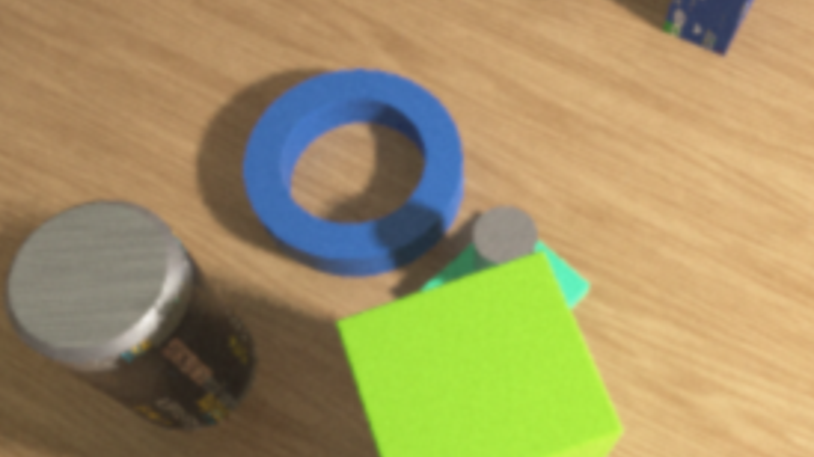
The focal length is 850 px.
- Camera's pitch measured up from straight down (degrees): 27
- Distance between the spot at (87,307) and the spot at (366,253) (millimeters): 146
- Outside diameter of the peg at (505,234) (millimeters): 29
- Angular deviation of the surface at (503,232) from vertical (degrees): 90
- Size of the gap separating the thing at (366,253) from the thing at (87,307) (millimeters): 42
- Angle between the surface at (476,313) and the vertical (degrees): 90
